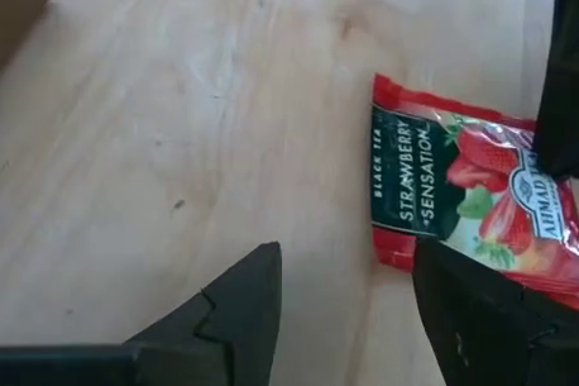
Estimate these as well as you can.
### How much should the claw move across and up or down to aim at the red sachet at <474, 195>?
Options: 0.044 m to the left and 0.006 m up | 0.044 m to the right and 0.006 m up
0.044 m to the right and 0.006 m up

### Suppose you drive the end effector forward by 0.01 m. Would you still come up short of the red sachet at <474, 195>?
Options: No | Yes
Yes

